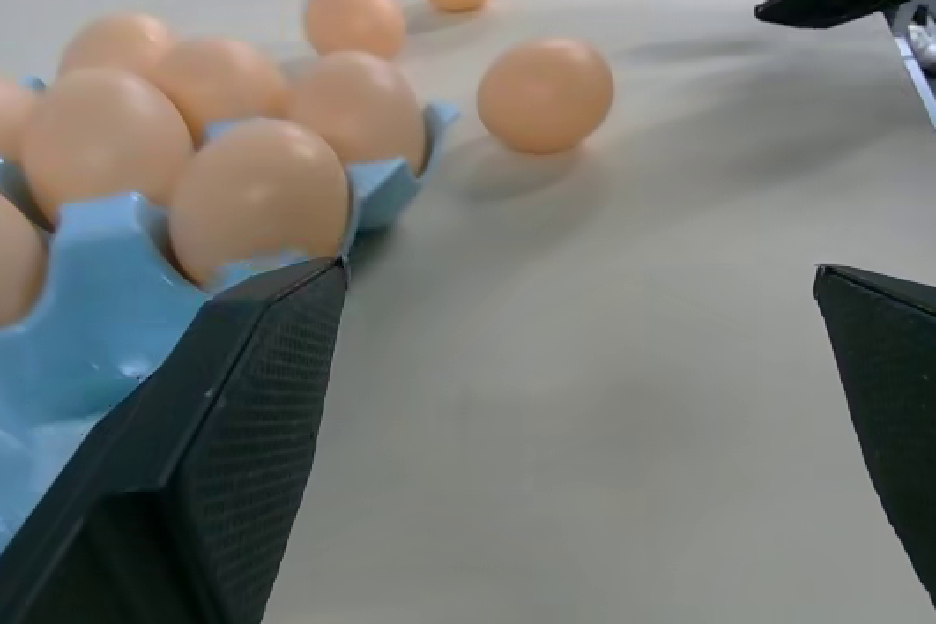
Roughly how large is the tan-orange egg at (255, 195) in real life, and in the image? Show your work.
Real size: about 4.1 cm
Edge pixels: (170, 214), (344, 177)
Size in the image = sqrt((344 - 170)^2 + (214 - 177)^2) = 178 px
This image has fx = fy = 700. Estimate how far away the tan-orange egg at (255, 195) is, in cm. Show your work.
Depth = focal length * real size / size in the image = 700 * 4.1 / 178 = 16.1 cm
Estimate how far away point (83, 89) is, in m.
0.178
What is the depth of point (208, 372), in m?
0.065
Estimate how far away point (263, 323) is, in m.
0.073
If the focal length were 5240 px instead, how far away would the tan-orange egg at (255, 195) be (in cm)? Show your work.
Depth = focal length * real size / size in the image = 5240 * 4.1 / 178 = 120.7 cm
